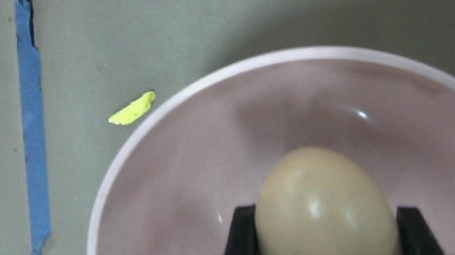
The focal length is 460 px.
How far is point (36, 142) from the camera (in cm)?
21.1
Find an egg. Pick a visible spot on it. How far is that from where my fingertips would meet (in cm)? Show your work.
Where the fingertips would meet: pixel (325, 235), depth ~ 16.0 cm
Egg: pixel (328, 236), depth ~ 12.7 cm
Ahead = object depth - fingertip depth = 12.7 - 16.0 = -3.3 cm
Right of the fingertips ~ -0.2 cm
Down from the fingertips ~ -1.1 cm
Distance = sqrt(ahead**2 + right**2 + down**2) = sqrt((-3.3)**2 + (-0.2)**2 + (-1.1)**2) = 3.5 cm
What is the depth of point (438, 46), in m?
0.198
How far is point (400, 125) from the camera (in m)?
0.192
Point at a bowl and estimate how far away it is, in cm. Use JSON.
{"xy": [442, 152], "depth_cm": 18.4}
